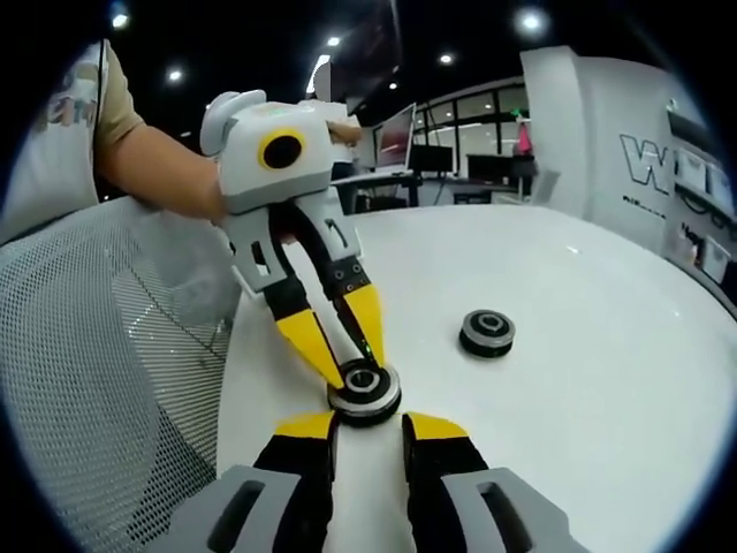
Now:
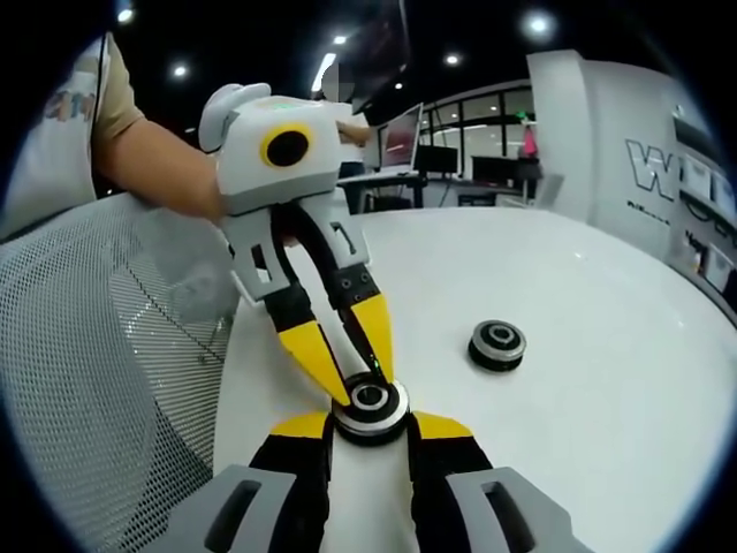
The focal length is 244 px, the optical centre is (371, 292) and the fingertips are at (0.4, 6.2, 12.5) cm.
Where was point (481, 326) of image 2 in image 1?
[471, 315]
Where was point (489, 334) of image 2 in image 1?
[479, 322]
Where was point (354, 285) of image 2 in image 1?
[346, 276]
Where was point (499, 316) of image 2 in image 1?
[489, 306]
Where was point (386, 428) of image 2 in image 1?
[377, 409]
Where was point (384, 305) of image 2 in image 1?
[375, 295]
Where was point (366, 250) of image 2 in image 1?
[358, 244]
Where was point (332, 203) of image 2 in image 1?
[325, 201]
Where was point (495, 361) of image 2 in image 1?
[485, 347]
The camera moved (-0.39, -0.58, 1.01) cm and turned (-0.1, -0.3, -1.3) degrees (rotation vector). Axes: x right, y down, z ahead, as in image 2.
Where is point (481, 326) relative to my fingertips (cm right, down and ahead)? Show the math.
In image 1: (471, 315)
Lens distortion: small
Corrected for the turn = (471, 315) rotated by (0.1, 0.3, 1.3) degrees = (472, 317)
Parallax in x = 472 - 481 = -9 px, too small to triangulate
Estimated depth ≈ 16.6 cm
Right of the camera ≈ 8.2 cm
Down from the camera ≈ 2.5 cm
Offset = (right, down, depth) - fingertips = (8.2, 2.5, 16.6) - (0.4, 6.2, 12.5) = (7.8, -3.7, 4.1) cm
If I closed now, would that point be between the fingertips? no
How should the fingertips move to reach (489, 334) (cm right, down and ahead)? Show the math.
In image 1: (479, 322)
Lens distortion: too large to triangulate
Estimated depth ≈ 15.4 cm
Right of the camera ≈ 8.3 cm
Down from the camera ≈ 2.9 cm
Offset = (right, down, depth) - fingertips = (8.3, 2.9, 15.4) - (0.4, 6.2, 12.5) = (7.9, -3.3, 2.9) cm
If I closed now, would that point be between the fingertips? no
